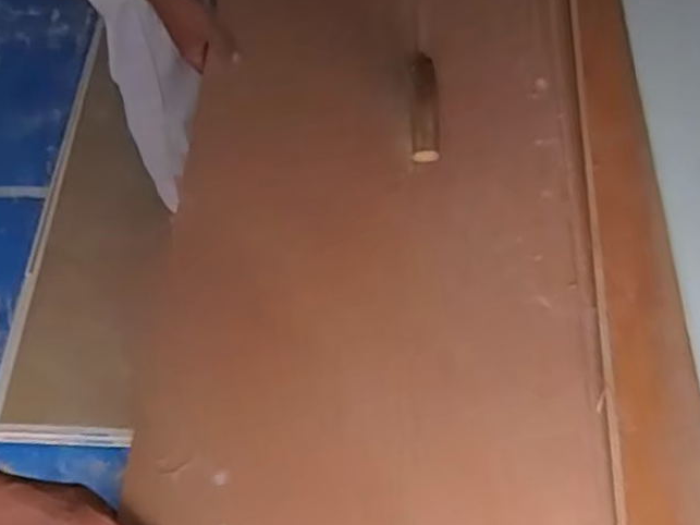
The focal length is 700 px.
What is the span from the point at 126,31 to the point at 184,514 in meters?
0.76

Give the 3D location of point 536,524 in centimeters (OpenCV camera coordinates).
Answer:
(16.6, 23.2, 60.3)

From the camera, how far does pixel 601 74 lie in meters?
0.90

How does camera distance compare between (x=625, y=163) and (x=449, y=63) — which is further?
(x=449, y=63)

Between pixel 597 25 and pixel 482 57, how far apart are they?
157mm

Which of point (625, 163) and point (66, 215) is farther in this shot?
point (66, 215)

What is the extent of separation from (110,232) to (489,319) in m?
1.09

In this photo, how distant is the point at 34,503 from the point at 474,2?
778mm

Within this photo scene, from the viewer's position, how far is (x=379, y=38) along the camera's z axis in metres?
0.90

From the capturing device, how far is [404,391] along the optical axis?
0.70 m

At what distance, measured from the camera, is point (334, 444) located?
2.207 feet

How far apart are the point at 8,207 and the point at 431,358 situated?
53.24 inches

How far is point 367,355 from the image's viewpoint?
28.47 inches

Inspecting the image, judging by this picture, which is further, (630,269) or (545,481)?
(630,269)

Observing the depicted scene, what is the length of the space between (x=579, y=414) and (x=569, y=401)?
0.050 feet

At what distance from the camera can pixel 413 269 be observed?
2.564 ft

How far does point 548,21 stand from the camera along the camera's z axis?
0.94m

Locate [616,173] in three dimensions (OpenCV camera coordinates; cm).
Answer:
(30.0, -9.8, 80.0)

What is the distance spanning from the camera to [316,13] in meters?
0.90

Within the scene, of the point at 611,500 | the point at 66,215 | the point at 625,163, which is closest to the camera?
the point at 611,500

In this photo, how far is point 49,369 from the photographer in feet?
4.70

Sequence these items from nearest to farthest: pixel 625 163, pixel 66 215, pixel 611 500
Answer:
pixel 611 500, pixel 625 163, pixel 66 215

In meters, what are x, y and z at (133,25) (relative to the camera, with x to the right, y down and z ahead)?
(-0.318, -0.345, 1.063)
